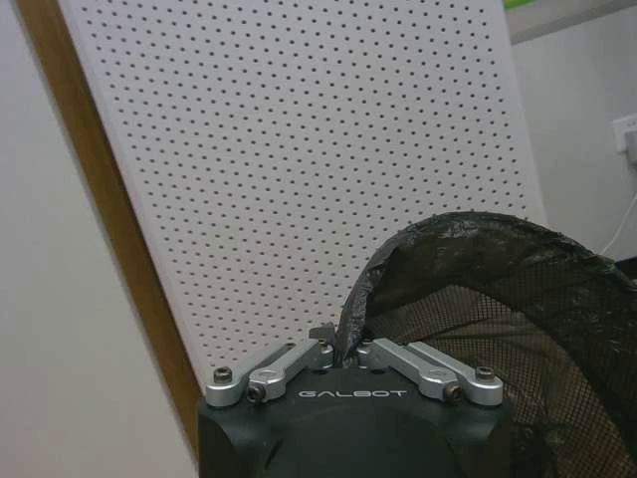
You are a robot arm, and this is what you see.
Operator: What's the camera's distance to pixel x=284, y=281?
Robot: Depth: 54.2 centimeters.
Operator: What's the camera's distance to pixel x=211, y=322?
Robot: Depth: 55.4 centimeters.
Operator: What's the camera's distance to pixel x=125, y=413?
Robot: Depth: 61.7 centimeters.
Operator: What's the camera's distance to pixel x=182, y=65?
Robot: Depth: 49.6 centimeters.
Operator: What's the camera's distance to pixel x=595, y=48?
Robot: Depth: 95.9 centimeters.
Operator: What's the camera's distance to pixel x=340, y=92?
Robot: Depth: 49.9 centimeters.
